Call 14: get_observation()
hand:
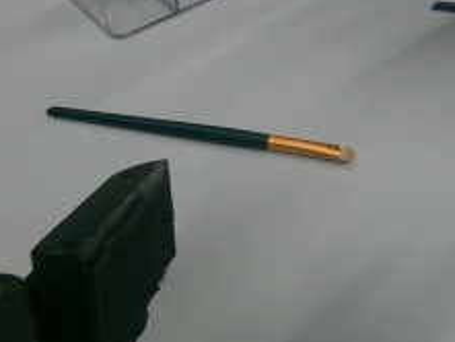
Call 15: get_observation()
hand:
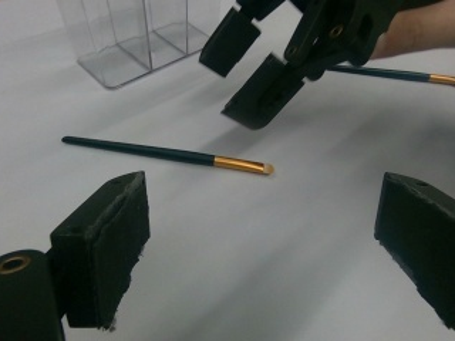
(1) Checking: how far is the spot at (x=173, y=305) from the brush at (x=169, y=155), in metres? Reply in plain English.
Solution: The distance separating the spot at (x=173, y=305) and the brush at (x=169, y=155) is roughly 0.102 m.
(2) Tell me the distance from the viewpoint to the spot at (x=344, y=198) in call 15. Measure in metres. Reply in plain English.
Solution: In camera coordinates, the spot at (x=344, y=198) in call 15 has a depth of 0.218 m.
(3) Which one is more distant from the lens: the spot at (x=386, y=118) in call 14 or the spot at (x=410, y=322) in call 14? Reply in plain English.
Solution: Of the spot at (x=386, y=118) in call 14 and the spot at (x=410, y=322) in call 14, the more distant from the viewpoint is the spot at (x=386, y=118) in call 14.
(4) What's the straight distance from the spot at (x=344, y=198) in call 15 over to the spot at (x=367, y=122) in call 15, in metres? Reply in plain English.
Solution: distance from the spot at (x=344, y=198) in call 15 to the spot at (x=367, y=122) in call 15 is roughly 0.089 m
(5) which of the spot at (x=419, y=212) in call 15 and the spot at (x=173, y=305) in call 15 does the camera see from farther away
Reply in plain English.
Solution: Between the spot at (x=419, y=212) in call 15 and the spot at (x=173, y=305) in call 15, the object deeper in the scene is the spot at (x=173, y=305) in call 15.
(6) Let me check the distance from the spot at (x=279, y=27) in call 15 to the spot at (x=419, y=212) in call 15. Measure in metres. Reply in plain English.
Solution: Measured in 3D, the distance from the spot at (x=279, y=27) in call 15 to the spot at (x=419, y=212) in call 15 is 0.327 m.
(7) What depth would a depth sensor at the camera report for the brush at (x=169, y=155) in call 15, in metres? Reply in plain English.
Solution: The brush at (x=169, y=155) in call 15 sits 0.224 m from the camera.
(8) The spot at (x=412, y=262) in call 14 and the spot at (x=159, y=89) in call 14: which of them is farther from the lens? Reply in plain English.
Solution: Of the spot at (x=412, y=262) in call 14 and the spot at (x=159, y=89) in call 14, the one sitting further away is the spot at (x=159, y=89) in call 14.
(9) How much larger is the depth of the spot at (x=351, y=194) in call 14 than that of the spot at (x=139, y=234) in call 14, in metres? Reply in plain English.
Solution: The depth of the spot at (x=351, y=194) in call 14 exceeds that of the spot at (x=139, y=234) in call 14 by 0.126 m.
